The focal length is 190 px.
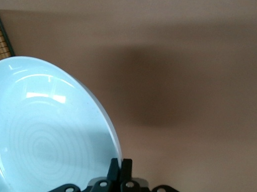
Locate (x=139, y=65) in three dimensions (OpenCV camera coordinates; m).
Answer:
(0.026, -0.067, 0.435)

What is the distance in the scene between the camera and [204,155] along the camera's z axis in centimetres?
50.1

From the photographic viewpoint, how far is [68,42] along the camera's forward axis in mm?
454

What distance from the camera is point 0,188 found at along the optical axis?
210 millimetres

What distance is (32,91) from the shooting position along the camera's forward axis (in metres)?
0.186

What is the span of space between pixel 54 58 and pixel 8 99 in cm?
31.0

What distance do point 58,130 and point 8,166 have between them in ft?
0.275

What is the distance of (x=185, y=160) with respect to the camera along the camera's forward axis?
0.524 metres

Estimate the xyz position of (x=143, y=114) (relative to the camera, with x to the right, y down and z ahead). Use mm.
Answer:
(37, 47, 491)

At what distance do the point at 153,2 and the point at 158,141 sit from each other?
340 mm

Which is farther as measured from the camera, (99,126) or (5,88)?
(5,88)

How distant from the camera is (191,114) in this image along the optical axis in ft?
1.501

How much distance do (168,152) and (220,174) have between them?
0.157 m

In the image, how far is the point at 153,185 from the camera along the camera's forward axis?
59.8 centimetres

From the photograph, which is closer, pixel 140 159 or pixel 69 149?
pixel 69 149

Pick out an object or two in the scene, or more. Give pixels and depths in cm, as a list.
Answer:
- plate (39, 140): 19.7 cm

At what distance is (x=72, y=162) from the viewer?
0.627ft
